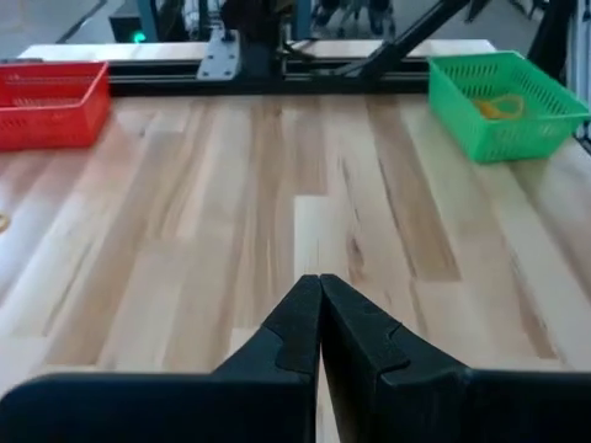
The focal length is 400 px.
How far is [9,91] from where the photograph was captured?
0.49m

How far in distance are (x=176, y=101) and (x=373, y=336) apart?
51.2 centimetres

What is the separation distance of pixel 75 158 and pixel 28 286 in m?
0.17

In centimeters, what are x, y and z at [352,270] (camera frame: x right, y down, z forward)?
(4.6, 3.9, 32.1)

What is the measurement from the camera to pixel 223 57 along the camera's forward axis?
1.841ft

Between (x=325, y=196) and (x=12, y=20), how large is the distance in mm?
4147

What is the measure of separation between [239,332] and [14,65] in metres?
0.45

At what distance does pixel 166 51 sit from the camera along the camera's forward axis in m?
0.63

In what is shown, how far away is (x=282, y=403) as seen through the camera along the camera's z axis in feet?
0.12

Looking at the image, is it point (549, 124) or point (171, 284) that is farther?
point (549, 124)

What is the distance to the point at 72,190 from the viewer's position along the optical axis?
0.39 metres

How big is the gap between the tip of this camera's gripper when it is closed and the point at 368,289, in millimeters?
206

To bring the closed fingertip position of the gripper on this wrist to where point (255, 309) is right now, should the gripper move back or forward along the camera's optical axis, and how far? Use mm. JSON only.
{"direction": "forward", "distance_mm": 184}

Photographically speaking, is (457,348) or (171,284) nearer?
(457,348)

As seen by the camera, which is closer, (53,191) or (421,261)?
(421,261)

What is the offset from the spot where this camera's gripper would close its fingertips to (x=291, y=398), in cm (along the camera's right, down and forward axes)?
(-0.8, -0.4, -7.5)

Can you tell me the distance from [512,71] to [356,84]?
187mm

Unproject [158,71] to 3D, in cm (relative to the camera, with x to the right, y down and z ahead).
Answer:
(-19.3, -21.0, 55.5)

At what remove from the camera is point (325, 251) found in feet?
1.10

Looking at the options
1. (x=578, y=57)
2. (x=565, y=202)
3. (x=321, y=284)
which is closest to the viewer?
(x=321, y=284)

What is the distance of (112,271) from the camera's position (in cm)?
32.0

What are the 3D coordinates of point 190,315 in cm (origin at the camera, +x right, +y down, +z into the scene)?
(-7.7, 6.9, 29.0)

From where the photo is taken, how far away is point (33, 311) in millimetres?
292

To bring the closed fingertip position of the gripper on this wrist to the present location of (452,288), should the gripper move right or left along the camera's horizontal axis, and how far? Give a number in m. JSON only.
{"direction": "right", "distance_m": 0.113}

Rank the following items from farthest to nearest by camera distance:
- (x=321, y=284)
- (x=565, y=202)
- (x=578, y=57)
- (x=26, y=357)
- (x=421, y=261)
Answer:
(x=578, y=57) > (x=565, y=202) > (x=421, y=261) > (x=26, y=357) > (x=321, y=284)

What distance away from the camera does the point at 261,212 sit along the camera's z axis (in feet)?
1.21

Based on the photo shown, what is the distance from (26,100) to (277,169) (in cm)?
35.3
